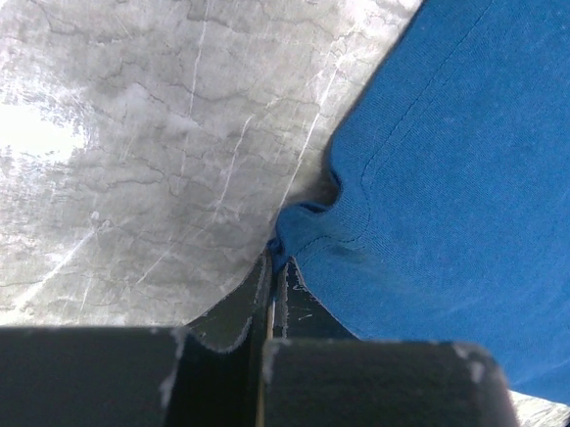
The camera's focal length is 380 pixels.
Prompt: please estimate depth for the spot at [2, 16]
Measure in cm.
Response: Approximately 9.3 cm.

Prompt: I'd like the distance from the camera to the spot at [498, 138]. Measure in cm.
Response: Approximately 15.5 cm.

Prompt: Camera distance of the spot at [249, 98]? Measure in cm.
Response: Approximately 12.1 cm.

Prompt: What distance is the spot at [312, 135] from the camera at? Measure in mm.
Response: Approximately 134 mm.

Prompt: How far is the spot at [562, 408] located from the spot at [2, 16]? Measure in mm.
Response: Approximately 469 mm.

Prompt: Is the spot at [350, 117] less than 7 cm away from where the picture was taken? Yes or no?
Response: No.

